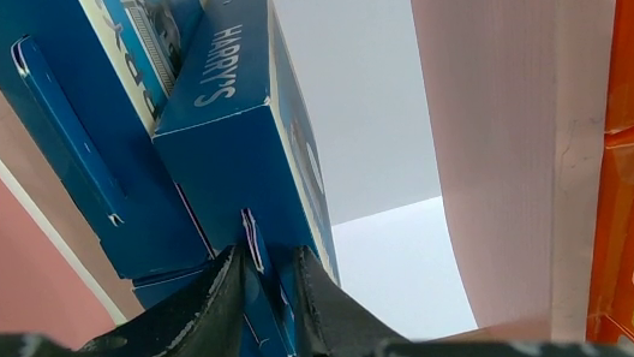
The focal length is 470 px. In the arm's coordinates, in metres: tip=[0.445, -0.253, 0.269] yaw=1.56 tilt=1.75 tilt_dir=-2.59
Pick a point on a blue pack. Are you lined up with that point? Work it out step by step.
Blue pack: pixel (75, 0)
Where the gripper would land if lowered vertically: (271, 252)
Error right in the image ≈ -0.085 m
Error up in the image ≈ -0.014 m, ignoring height (the point only appears above the landing spot because of the viewpoint)
Image right, in the arm's axes = (cos(yaw), sin(yaw)) = (cos(1.56), sin(1.56)) = (0.011, 1.000)
Image up, in the arm's axes = (-sin(yaw), cos(yaw)) = (-1.000, 0.011)
Move = error right × image right + error up × image up = -0.085 × (0.011, 1.000) + (-0.014) × (-1.000, 0.011) = (0.013, -0.085) m
Goal = tip + move = (0.445, -0.253) + (0.013, -0.085) = (0.458, -0.338) m
Length of the move = √(0.013² + (-0.085)²) = 0.086 m
Lined up (within 0.02 m)? 0.086 ≥ 0.02, so no
